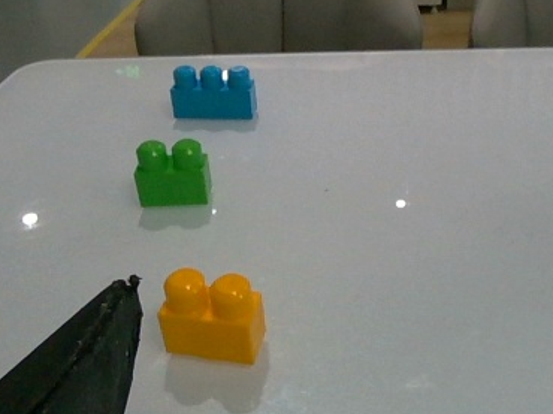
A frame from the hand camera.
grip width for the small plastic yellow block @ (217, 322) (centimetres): 6.8
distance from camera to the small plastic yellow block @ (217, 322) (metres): 0.383
